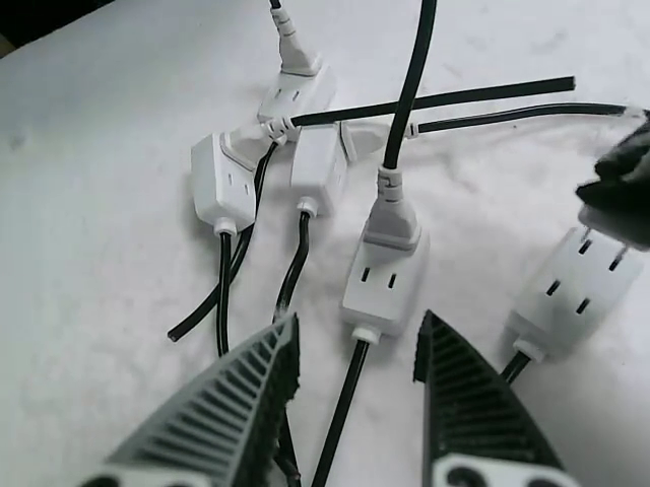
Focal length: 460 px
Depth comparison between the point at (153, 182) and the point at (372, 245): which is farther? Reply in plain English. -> Comparing how far the point at (153, 182) and the point at (372, 245) are from the camera, the farther is the point at (153, 182).
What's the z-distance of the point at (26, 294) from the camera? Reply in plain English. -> The point at (26, 294) appears at a camera distance of 242 millimeters.
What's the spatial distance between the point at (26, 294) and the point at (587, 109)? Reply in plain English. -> The straight-line distance between the point at (26, 294) and the point at (587, 109) is 289 millimeters.
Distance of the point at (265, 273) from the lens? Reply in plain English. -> The point at (265, 273) sits 214 millimeters from the camera.
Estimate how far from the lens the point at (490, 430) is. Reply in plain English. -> From the lens, the point at (490, 430) is about 83 millimeters away.
